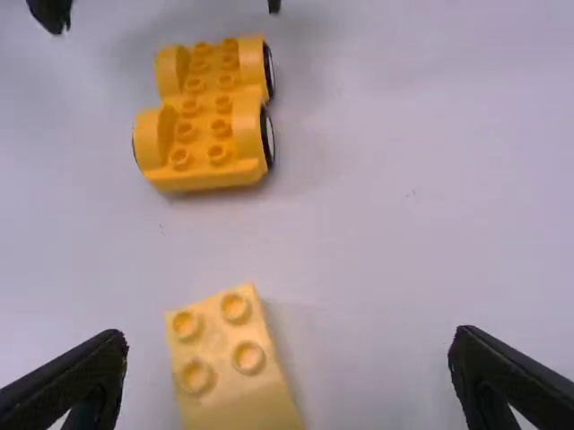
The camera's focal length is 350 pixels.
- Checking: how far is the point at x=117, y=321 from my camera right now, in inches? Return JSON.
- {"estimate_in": 5.5}
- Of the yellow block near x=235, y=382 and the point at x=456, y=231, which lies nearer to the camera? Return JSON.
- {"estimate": "yellow block near x=235, y=382"}
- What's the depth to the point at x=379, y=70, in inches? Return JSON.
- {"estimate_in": 7.8}
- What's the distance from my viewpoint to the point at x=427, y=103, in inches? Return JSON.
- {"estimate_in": 7.1}
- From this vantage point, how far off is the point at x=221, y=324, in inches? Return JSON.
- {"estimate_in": 4.4}
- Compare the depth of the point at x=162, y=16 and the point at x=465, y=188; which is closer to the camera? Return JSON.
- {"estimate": "point at x=465, y=188"}
